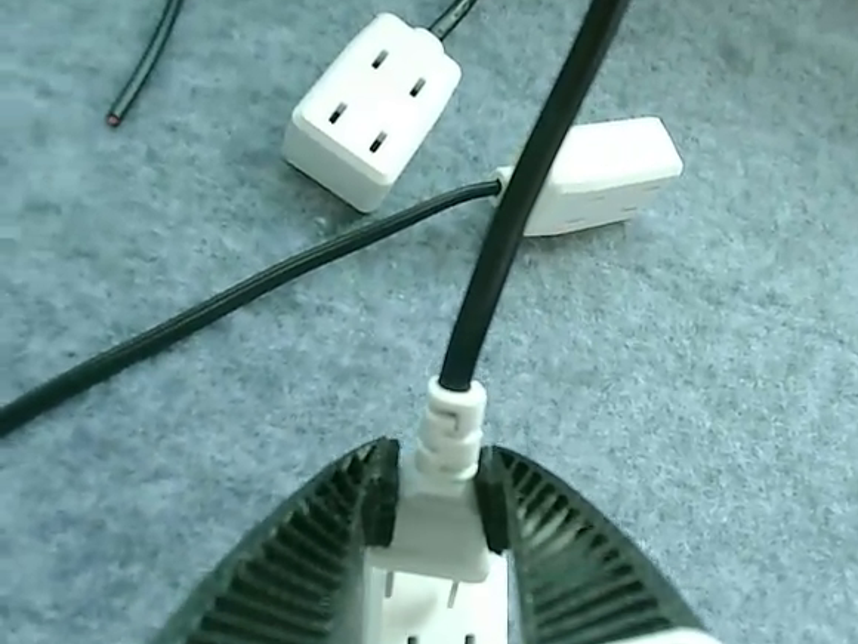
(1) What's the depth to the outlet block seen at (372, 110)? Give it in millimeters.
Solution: 167
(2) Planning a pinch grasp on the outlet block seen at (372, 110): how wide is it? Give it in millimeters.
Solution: 28
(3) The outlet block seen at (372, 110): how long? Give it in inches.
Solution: 2.0
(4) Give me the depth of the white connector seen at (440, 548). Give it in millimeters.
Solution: 117
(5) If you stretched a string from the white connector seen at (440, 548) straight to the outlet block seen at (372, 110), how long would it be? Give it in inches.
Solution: 4.2
